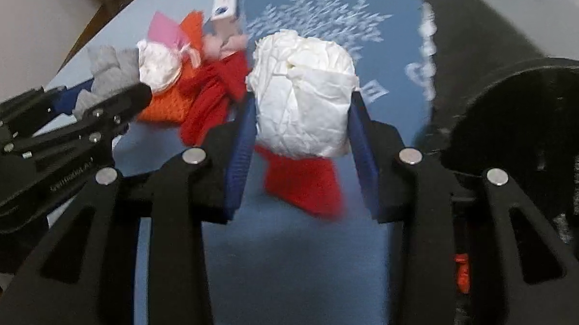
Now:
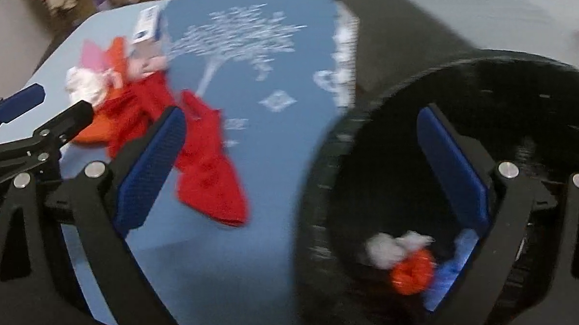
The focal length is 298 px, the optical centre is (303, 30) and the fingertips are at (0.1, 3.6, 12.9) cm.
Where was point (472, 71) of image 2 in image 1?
[553, 78]
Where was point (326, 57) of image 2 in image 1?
[414, 50]
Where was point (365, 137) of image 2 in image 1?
[459, 133]
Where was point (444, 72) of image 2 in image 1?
[529, 76]
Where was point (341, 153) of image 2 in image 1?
[441, 147]
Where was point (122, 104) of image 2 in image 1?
[200, 84]
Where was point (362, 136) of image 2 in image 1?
[457, 132]
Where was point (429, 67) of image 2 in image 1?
[517, 70]
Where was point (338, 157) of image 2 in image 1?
[439, 151]
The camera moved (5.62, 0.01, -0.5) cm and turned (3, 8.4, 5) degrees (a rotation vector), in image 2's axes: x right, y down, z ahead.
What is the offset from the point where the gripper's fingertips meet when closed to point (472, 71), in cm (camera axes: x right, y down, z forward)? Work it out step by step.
Same point in image 1: (553, 78)
Lens distortion: too large to triangulate
Estimated depth ≈ 26.8 cm
Right of the camera ≈ 17.3 cm
Down from the camera ≈ 4.2 cm
From the fingertips = (right, down, depth) − fingertips = (17.3, 4.2, 26.8) − (0.1, 3.6, 12.9) = (17.2, 0.6, 13.9) cm
Between the fingers? no
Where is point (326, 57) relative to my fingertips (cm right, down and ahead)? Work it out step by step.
Same point in image 1: (414, 50)
Lens distortion: too large to triangulate
Estimated depth ≈ 35.5 cm
Right of the camera = (x − centre x) × depth / focal length = (326 − 303) × 35.5 / 298 = 2.7 cm
Down from the camera = (y − centre y) × depth / focal length = (57 − 30) × 35.5 / 298 = 3.2 cm
From the fingertips = (right, down, depth) − fingertips = (2.7, 3.2, 35.5) − (0.1, 3.6, 12.9) = (2.6, -0.4, 22.6) cm
Between the fingers? no
